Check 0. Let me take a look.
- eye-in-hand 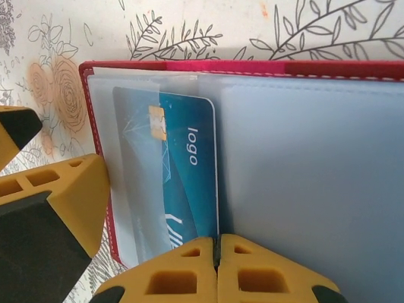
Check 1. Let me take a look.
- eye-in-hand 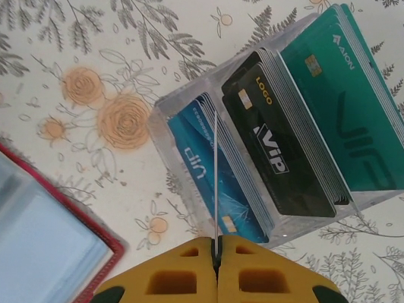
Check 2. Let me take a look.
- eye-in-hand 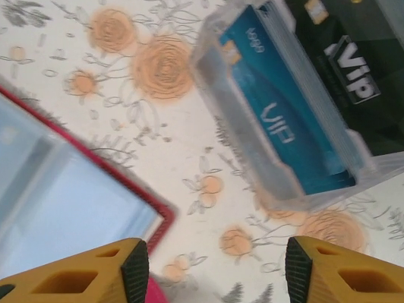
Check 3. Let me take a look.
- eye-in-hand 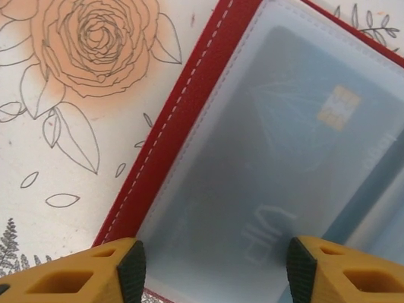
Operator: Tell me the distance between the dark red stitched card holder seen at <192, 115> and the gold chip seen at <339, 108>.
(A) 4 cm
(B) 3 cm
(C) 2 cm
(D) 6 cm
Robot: (A) 4 cm
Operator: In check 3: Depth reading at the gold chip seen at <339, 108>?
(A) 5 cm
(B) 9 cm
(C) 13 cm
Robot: (B) 9 cm
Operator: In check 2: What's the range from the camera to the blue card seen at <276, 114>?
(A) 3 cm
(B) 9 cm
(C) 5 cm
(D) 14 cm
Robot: (D) 14 cm
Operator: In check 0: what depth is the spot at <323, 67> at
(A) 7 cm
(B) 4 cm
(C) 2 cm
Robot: (A) 7 cm
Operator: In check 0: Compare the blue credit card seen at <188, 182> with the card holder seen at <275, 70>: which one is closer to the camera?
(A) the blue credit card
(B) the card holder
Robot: (B) the card holder
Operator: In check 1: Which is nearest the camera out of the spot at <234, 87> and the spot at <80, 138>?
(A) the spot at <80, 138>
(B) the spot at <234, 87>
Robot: (B) the spot at <234, 87>
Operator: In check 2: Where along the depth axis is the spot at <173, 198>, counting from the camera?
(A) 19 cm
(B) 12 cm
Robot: (A) 19 cm
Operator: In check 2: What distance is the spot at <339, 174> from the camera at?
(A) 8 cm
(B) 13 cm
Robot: (B) 13 cm
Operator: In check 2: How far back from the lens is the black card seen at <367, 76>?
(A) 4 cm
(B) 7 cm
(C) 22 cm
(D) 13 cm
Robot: (D) 13 cm
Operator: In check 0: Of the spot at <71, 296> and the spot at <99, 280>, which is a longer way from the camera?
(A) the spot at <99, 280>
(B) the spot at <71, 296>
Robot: (B) the spot at <71, 296>
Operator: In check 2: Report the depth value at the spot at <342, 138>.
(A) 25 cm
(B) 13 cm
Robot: (B) 13 cm
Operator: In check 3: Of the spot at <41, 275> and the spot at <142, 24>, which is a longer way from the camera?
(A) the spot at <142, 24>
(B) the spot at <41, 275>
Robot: (A) the spot at <142, 24>
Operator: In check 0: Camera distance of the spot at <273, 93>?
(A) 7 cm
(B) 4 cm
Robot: (A) 7 cm
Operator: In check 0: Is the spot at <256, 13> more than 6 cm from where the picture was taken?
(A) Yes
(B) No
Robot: (A) Yes
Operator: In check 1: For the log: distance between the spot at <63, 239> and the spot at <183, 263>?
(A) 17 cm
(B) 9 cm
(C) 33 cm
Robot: (A) 17 cm
